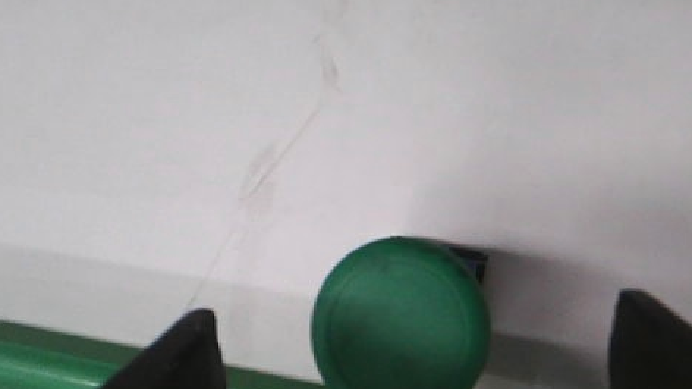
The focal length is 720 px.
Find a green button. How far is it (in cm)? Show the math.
Position in the image: (399, 314)
Endpoints: (313, 329), (488, 329)
Size in the image = 488 − 313 = 175 px
Real size ≈ 3.8 cm
Depth = focal length × real size ÷ size in the image = 720 × 3.8 ÷ 175 = 15.6 cm
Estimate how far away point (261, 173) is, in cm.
24.4
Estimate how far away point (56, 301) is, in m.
0.242
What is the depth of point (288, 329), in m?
0.233
